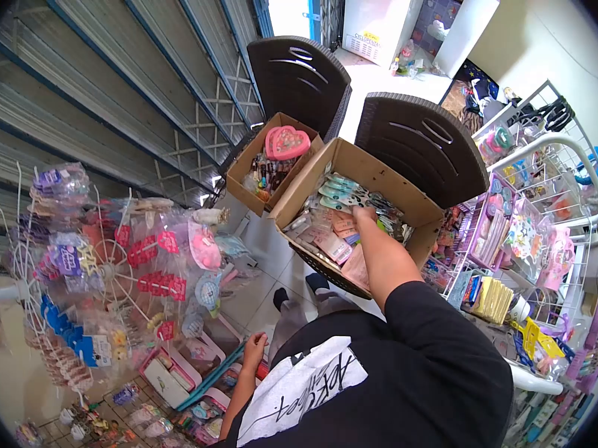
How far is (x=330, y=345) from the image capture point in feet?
1.183

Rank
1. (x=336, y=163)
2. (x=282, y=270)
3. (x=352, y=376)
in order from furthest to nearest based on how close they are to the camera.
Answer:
(x=282, y=270), (x=336, y=163), (x=352, y=376)

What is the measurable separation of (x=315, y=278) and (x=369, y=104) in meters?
1.073

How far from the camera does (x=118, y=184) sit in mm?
681

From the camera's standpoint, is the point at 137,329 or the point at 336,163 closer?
the point at 137,329

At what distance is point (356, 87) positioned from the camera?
155.6 centimetres

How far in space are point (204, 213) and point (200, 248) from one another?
0.836ft

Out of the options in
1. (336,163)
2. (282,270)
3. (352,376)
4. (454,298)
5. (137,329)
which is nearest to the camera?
(352,376)

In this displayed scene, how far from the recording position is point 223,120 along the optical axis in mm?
1097

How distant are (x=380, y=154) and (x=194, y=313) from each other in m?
0.650

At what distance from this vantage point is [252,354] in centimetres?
56.1

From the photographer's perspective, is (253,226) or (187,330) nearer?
(187,330)

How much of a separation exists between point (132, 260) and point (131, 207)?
0.115 metres

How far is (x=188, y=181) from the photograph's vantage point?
1100mm

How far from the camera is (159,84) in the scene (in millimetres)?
651

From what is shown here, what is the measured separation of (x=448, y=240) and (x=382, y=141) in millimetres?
420

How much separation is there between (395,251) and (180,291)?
1.373 feet

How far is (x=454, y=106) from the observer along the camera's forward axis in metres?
1.400

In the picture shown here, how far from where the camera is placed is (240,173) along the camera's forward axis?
0.855 metres

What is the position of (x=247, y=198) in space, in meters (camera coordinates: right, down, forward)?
(-0.184, -0.089, 0.806)

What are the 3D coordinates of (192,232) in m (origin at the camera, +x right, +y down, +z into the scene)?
(-0.242, 0.021, 0.484)

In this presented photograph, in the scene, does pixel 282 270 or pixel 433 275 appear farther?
pixel 282 270

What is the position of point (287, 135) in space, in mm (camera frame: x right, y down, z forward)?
(-43, -332, 822)
